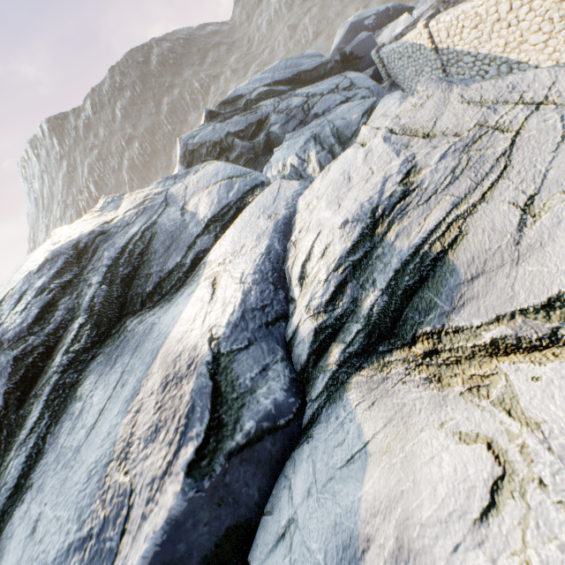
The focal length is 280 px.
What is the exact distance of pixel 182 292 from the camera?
277 inches

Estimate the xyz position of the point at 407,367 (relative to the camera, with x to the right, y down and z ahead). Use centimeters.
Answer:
(128, 87, 289)

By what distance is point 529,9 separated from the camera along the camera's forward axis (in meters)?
7.49

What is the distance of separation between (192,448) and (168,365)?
5.52ft

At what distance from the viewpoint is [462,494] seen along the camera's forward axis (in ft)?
6.42

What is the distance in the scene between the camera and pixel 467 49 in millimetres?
10336

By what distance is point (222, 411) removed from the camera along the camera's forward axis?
3463 mm

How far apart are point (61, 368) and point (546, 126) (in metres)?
9.15

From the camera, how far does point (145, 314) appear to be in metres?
7.19

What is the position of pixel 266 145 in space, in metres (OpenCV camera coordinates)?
(-0.91, -7.64, 15.72)

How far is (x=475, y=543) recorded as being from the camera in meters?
1.77

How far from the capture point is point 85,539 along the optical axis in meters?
3.31

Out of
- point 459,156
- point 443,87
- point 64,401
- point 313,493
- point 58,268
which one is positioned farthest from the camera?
point 58,268

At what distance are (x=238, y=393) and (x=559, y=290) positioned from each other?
131 inches

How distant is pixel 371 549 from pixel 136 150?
9190cm

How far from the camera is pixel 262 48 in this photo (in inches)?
2704

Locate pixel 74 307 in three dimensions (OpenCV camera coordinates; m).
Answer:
(-5.74, 0.69, 7.80)

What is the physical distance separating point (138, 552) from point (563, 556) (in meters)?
3.29

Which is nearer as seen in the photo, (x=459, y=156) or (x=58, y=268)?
(x=459, y=156)

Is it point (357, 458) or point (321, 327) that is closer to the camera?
point (357, 458)

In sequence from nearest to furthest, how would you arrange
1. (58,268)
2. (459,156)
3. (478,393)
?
(478,393) → (459,156) → (58,268)

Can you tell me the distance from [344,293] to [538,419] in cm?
211

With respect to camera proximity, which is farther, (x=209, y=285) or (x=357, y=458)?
(x=209, y=285)
